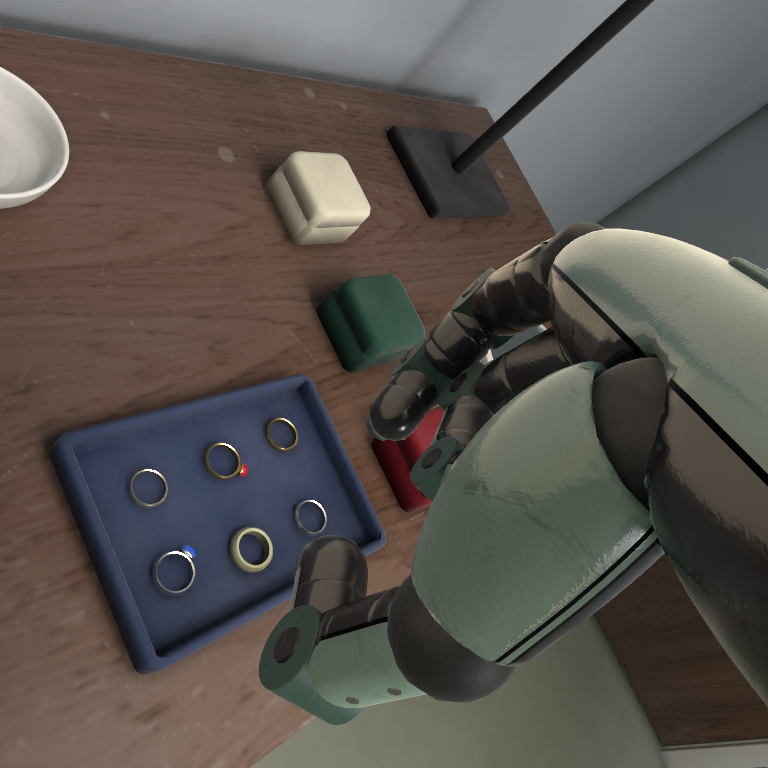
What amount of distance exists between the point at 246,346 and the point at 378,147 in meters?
0.269

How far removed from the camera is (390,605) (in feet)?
0.323

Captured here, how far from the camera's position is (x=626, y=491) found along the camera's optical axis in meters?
0.075

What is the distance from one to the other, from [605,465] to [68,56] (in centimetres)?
45.7

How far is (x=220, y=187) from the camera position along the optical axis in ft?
1.491

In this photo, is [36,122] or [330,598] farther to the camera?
[36,122]

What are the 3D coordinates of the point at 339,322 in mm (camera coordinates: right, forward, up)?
(-29, 445, 39)

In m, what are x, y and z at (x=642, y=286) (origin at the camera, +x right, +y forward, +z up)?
(0.033, 0.087, 0.012)

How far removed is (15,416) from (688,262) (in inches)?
11.95

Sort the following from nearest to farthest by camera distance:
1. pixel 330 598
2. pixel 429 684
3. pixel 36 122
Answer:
pixel 429 684, pixel 330 598, pixel 36 122

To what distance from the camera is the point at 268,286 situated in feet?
1.455

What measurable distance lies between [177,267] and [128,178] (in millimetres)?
62

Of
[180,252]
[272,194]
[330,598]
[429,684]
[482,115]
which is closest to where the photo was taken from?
[429,684]

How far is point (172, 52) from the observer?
1.636 ft

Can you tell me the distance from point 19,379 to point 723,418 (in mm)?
323

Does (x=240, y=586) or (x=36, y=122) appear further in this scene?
(x=36, y=122)

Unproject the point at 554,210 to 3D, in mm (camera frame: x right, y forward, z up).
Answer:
(324, 1319, 330)

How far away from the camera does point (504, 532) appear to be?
0.080m

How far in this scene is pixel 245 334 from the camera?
0.415 meters

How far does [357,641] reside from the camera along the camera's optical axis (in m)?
0.100

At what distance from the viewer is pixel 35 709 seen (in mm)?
269

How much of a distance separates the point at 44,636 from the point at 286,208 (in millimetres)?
298

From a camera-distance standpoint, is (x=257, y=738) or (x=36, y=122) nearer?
(x=257, y=738)
